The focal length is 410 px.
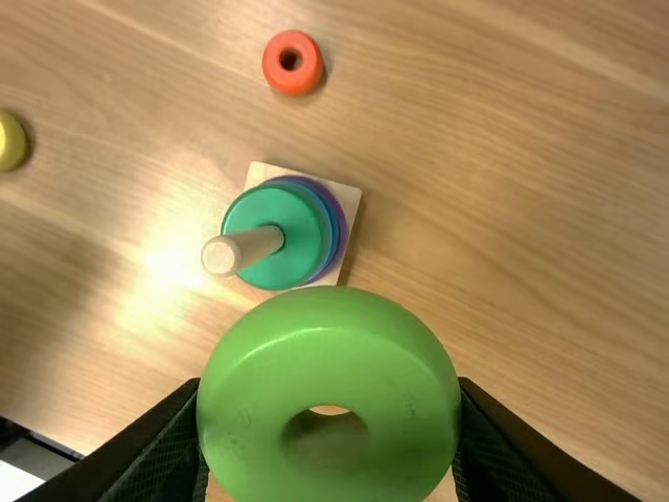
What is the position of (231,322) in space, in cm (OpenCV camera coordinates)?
(-7.7, 5.6, 32.7)

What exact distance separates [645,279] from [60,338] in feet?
1.546

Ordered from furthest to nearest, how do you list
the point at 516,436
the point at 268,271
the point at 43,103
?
1. the point at 43,103
2. the point at 268,271
3. the point at 516,436

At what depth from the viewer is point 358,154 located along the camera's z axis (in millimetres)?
308

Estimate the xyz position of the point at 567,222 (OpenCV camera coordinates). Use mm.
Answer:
(182, -23, 306)

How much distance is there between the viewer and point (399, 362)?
0.077 m

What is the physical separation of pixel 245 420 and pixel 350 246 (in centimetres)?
24.1

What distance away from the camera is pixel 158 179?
318 millimetres

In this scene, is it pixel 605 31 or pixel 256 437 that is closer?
pixel 256 437

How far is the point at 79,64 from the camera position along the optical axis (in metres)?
0.311

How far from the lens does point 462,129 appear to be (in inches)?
11.92

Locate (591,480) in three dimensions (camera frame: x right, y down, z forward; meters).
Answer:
(0.035, 0.030, 0.053)

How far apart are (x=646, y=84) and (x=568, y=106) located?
0.187ft

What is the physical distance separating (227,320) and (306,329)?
265mm

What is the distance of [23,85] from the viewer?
1.033 ft

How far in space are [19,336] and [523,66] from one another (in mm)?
455

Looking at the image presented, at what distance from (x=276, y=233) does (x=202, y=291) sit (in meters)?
0.157

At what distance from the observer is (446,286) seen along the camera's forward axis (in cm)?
31.6

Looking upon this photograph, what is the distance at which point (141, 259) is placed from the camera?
325mm

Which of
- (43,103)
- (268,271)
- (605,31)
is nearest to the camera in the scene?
(268,271)

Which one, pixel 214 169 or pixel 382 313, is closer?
pixel 382 313

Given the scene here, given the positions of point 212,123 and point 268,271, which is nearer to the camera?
point 268,271

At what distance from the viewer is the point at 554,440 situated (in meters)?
0.325
